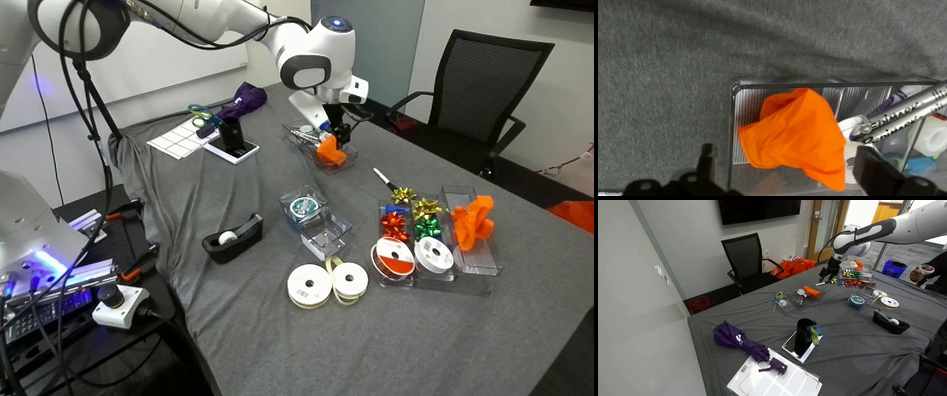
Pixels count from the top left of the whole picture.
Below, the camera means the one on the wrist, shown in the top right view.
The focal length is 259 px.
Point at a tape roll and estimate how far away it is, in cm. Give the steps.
Position in the image: (935, 137)
Opposite edges: (927, 156), (943, 120)
Size in pixels = sqrt((943 - 927)^2 + (156 - 120)^2) = 39 px
Physical size ≈ 5.3 cm
Depth = focal length * physical size / size in pixels = 259 * 5.3 / 39 = 35.2 cm
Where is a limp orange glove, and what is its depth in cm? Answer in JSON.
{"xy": [796, 135], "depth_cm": 24.0}
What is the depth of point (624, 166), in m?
0.290
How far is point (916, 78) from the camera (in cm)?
31.8
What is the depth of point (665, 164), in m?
0.300
